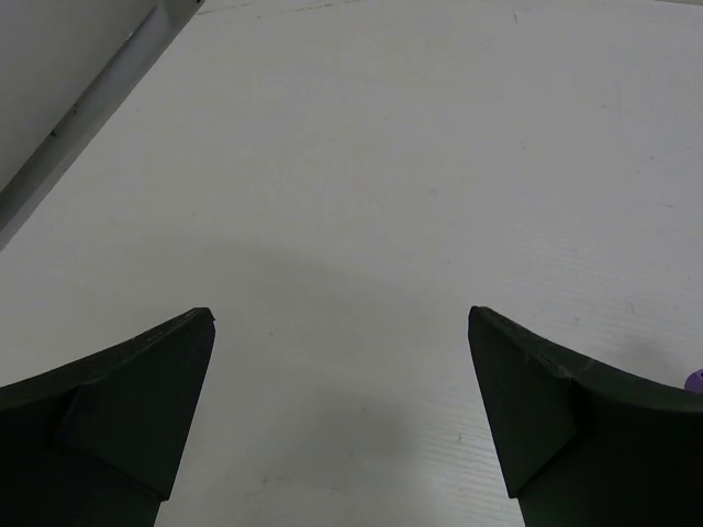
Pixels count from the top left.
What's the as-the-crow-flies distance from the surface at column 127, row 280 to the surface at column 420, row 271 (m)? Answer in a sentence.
The segment joining the surface at column 127, row 280 and the surface at column 420, row 271 has a length of 0.166m.
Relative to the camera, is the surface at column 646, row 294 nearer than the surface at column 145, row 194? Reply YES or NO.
YES.
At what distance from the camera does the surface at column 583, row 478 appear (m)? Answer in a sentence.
The estimated depth of the surface at column 583, row 478 from the camera is 0.076m.
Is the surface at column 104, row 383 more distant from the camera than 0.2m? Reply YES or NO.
NO.
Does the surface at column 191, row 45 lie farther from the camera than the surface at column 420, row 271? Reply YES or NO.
YES.
